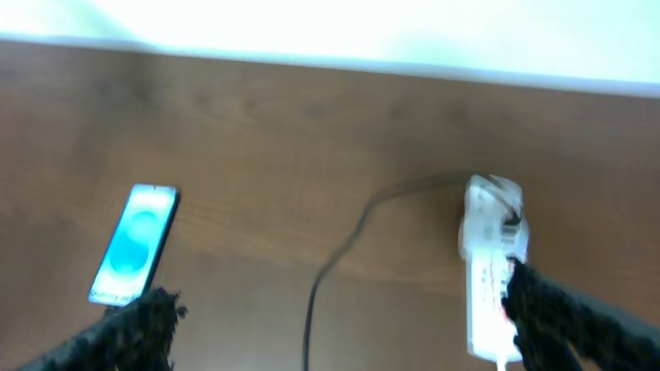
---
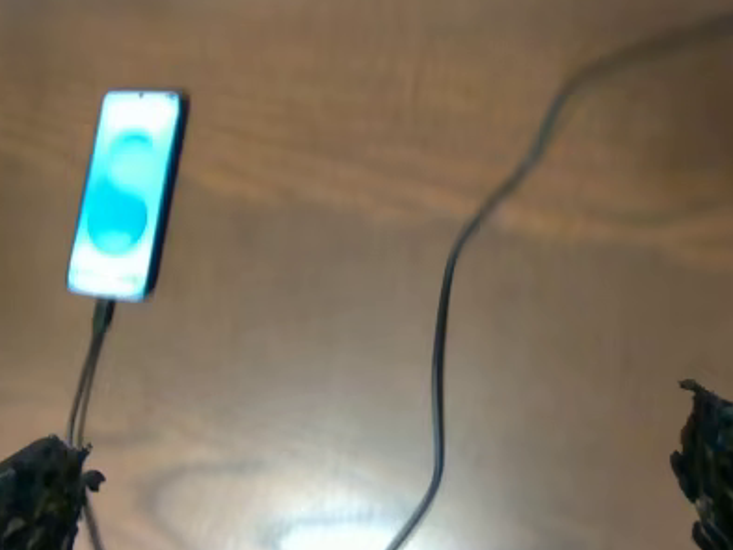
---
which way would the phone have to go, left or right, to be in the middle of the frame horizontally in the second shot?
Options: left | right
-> right
